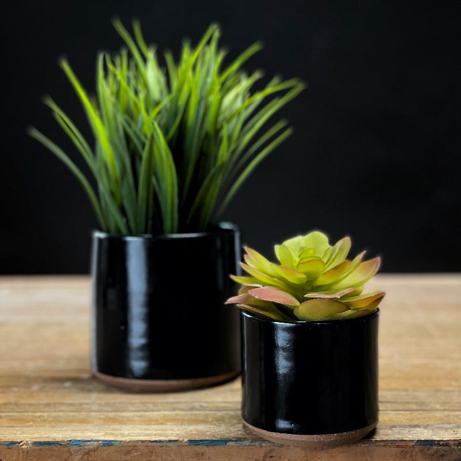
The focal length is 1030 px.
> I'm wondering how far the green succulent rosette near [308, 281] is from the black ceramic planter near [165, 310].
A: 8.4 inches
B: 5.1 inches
B
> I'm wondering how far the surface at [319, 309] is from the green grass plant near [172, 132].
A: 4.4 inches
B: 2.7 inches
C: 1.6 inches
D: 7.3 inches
D
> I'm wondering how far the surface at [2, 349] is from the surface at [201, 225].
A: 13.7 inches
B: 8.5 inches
B
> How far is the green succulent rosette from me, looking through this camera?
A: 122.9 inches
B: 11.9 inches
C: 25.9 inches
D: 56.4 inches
C
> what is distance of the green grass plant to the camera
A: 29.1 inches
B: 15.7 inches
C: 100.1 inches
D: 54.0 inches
A
